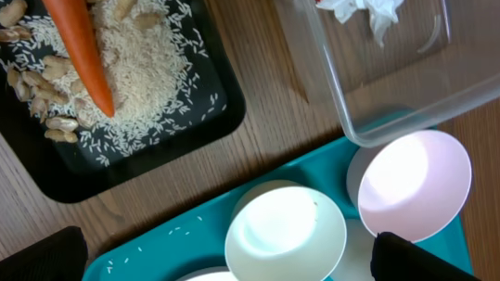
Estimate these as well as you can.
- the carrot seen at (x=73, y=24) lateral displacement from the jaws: 120 mm to the left
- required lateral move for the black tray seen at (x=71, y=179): Left
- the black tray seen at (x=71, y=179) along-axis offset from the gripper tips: 163 mm
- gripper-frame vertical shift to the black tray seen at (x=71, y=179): 87 mm down
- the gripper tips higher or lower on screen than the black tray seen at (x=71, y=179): Lower
